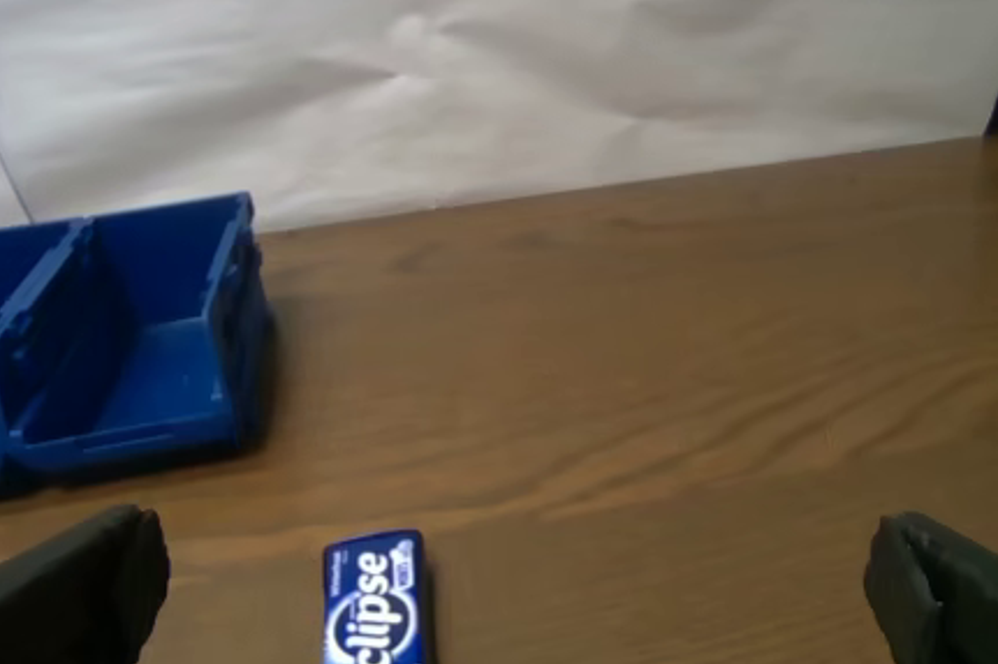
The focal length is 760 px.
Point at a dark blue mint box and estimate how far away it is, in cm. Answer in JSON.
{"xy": [376, 588], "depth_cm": 27.5}
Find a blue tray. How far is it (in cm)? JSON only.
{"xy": [42, 345], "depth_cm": 36.8}
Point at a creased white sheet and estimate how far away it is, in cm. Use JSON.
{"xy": [355, 38], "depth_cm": 53.8}
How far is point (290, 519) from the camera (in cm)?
33.8
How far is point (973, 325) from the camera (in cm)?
42.8
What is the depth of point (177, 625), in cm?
29.3
